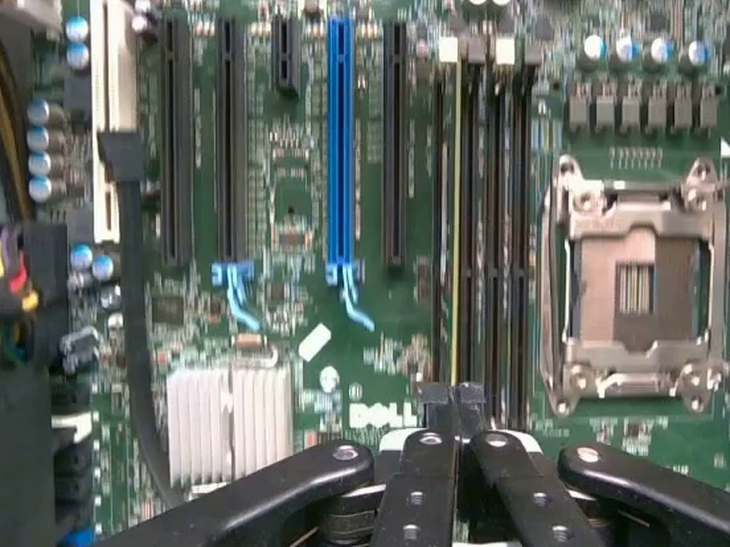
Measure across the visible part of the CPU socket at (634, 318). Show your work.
Actual size ≈ 8.5 cm
Edge pixels: (634, 182), (634, 397)
Size in pixels = 397 - 182 = 215 px
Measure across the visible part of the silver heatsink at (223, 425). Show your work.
Actual size ≈ 4.6 cm
Edge pixels: (168, 427), (292, 424)
Size in pixels = sqrt((292 - 168)^2 + (427 - 424)^2) = 124 px
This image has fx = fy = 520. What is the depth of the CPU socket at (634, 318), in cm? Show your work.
Distance = focal length * actual size / size in pixels = 520 * 8.5 / 215 = 20.6 cm
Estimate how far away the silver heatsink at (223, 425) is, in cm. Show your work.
Distance = focal length * actual size / size in pixels = 520 * 4.6 / 124 = 19.3 cm
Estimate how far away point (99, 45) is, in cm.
18.1
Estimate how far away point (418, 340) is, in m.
0.205
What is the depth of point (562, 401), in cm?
20.9
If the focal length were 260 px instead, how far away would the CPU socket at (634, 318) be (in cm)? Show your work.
Distance = focal length * actual size / size in pixels = 260 * 8.5 / 215 = 10.3 cm
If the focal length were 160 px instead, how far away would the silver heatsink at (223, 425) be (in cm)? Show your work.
Distance = focal length * actual size / size in pixels = 160 * 4.6 / 124 = 5.9 cm
